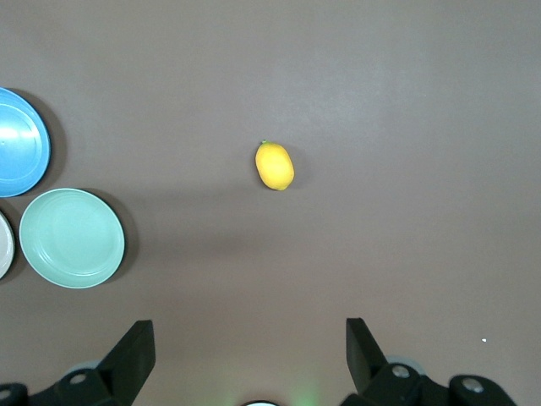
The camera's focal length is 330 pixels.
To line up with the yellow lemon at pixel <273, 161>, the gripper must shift right.
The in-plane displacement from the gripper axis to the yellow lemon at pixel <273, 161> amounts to 1.6 centimetres to the right and 8.7 centimetres up.
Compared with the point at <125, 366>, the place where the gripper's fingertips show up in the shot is higher.
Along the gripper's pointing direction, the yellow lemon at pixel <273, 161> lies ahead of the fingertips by 40.3 centimetres.
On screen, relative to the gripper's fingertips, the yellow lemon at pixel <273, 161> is higher.
